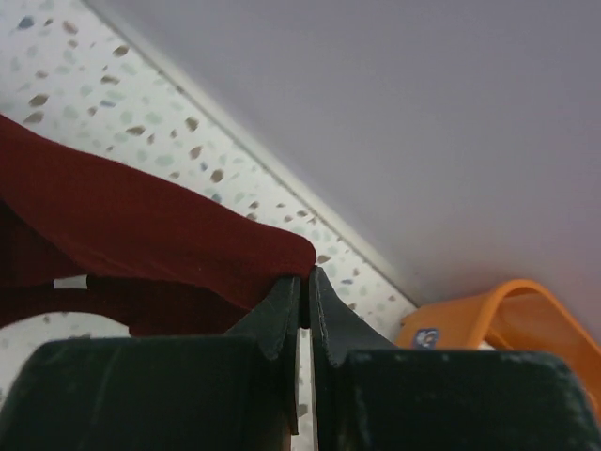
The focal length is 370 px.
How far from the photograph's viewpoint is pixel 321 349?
0.073 metres

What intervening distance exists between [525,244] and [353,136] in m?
0.226

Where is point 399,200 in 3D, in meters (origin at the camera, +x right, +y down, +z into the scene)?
(0.115, -0.039, 0.465)

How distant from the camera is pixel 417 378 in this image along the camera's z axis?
3.2 centimetres

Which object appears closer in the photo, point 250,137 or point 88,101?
point 88,101

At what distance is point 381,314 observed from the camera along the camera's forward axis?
51.9cm

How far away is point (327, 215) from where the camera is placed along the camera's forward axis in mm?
541

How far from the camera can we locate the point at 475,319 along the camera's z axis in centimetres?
37.6

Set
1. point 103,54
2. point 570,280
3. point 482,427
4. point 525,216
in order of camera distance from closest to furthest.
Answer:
point 482,427 → point 525,216 → point 570,280 → point 103,54

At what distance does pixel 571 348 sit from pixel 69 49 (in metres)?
0.741

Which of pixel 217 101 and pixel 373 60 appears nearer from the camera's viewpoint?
pixel 373 60

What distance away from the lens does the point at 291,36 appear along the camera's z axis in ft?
1.231

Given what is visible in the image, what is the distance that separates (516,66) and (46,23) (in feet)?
1.706

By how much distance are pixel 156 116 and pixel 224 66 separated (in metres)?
0.108

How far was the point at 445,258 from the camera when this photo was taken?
0.497 metres

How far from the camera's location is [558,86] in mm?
274

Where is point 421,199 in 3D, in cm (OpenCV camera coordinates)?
(13.5, -3.8, 44.2)

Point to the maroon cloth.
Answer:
(141, 225)
